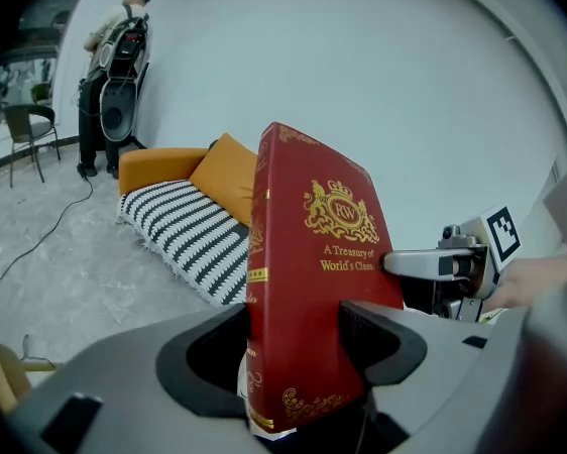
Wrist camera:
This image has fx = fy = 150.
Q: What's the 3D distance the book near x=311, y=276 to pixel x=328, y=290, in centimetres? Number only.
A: 1.5
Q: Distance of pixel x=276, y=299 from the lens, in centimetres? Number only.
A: 7.9
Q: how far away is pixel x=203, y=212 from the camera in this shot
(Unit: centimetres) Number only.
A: 67.9
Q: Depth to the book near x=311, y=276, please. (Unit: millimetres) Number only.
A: 93
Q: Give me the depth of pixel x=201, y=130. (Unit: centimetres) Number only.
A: 94.3
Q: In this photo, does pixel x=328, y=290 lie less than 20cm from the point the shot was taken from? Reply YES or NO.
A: YES
